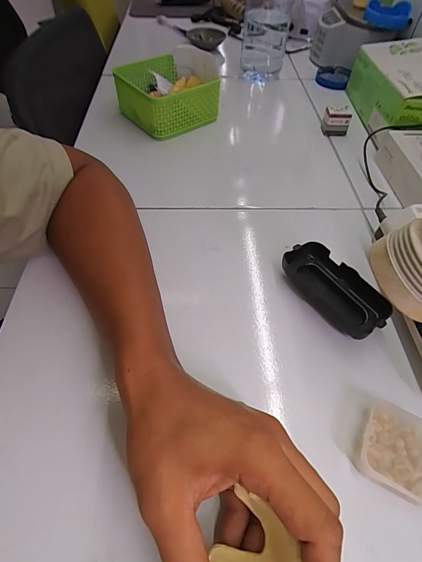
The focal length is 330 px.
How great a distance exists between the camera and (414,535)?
220 mm

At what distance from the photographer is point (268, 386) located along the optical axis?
280 millimetres

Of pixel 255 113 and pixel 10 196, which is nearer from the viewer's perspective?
pixel 10 196

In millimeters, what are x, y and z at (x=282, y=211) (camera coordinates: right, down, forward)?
(95, -92, 431)

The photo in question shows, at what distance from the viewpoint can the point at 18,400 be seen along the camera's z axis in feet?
0.893

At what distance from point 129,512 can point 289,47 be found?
0.981 m

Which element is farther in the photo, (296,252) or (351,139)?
(351,139)

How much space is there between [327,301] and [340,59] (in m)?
0.628

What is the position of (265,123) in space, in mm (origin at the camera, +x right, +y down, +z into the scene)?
(130, -374, 774)

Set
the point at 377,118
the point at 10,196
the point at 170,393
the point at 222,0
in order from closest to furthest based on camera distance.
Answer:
the point at 170,393 → the point at 10,196 → the point at 377,118 → the point at 222,0

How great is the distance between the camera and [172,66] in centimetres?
57.7

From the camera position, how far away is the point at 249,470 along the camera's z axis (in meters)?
0.175

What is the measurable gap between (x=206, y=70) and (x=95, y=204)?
1.238 ft

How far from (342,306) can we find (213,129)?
1.298 ft

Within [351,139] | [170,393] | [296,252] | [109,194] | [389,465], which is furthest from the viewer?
[351,139]

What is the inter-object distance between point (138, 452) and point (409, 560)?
0.192 metres

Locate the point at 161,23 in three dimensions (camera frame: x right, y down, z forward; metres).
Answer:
(-0.140, -0.735, 0.928)

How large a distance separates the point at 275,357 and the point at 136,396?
5.40 inches

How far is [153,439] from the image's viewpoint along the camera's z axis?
0.619 ft

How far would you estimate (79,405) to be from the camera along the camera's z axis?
0.264m

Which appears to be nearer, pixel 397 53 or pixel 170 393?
pixel 170 393

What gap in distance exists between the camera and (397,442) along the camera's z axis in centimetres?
24.8

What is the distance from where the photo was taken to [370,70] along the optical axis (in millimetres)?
552
